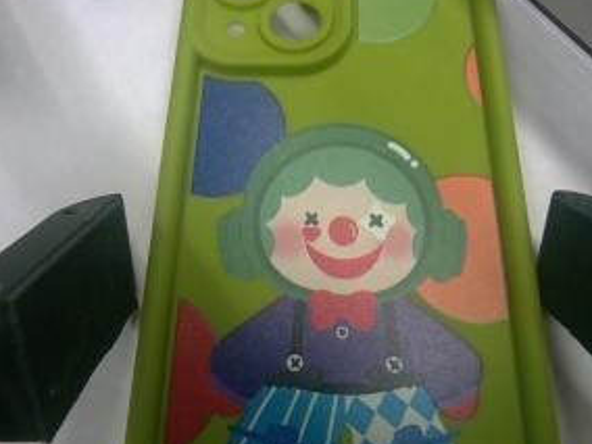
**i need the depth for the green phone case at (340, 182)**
9.5 centimeters.

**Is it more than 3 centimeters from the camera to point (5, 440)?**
Yep.

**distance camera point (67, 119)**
11.5 centimeters.

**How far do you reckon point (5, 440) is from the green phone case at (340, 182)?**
7.1 centimeters.

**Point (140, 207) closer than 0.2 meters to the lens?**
Yep.

